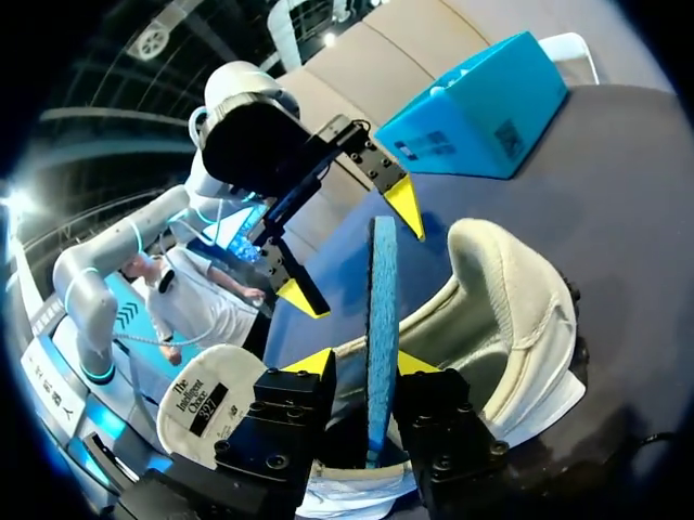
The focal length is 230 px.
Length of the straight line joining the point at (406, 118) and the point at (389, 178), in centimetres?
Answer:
A straight line from the point at (406, 118) to the point at (389, 178) would be 26.6cm long.
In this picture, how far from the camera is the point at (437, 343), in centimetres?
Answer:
The estimated depth of the point at (437, 343) from the camera is 12.9cm.
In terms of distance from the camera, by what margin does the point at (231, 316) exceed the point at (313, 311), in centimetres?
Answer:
Along the optical axis, the point at (231, 316) is offset behind the point at (313, 311) by 87.4cm.
